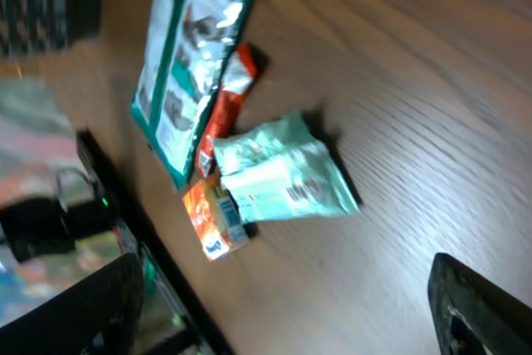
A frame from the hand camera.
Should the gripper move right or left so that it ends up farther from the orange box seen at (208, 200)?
Right.

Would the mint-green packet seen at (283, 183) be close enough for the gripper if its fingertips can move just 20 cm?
Yep.

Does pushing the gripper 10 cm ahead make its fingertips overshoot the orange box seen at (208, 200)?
Nope.

